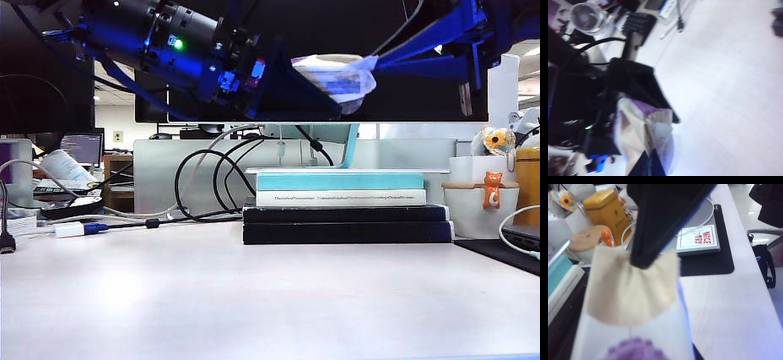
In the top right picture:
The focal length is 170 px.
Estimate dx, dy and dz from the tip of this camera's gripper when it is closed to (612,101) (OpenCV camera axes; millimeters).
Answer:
(-53, -22, 91)

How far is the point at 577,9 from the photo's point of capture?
1.147 m

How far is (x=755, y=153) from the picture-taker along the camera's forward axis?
23.3 centimetres

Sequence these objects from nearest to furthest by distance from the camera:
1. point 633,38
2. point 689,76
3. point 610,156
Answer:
point 633,38 → point 689,76 → point 610,156

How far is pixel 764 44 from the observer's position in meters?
0.287

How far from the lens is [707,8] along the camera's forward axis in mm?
459

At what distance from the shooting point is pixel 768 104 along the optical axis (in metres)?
0.245

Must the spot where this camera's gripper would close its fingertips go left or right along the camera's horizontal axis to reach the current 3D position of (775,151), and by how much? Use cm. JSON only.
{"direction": "right", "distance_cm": 14.8}

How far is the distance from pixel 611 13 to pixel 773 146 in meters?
1.397

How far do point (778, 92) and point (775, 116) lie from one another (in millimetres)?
35

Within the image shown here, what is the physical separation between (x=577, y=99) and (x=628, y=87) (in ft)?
0.175

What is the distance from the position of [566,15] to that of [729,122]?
14.501 feet

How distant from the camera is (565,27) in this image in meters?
3.511

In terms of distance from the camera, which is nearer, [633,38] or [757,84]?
[633,38]

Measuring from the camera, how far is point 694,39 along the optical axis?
450 millimetres

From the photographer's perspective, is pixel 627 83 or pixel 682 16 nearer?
pixel 627 83

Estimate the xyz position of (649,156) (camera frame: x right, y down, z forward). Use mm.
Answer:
(-9, 37, 89)

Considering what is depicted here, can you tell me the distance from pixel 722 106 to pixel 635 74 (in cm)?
18.8

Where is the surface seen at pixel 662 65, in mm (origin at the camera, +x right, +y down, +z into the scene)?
(-18, -70, 526)

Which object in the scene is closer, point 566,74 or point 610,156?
point 566,74

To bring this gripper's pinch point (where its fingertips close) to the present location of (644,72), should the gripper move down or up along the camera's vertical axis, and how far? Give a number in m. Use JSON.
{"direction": "up", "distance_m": 0.054}

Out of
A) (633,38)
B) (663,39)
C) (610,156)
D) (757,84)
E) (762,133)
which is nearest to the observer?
(633,38)

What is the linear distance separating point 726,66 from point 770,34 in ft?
0.289

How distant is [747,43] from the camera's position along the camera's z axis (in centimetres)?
31.5

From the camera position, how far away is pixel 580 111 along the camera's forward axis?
179mm

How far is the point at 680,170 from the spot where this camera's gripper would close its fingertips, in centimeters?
25.5

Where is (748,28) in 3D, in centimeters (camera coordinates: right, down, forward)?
(15.7, -11.5, 32.8)
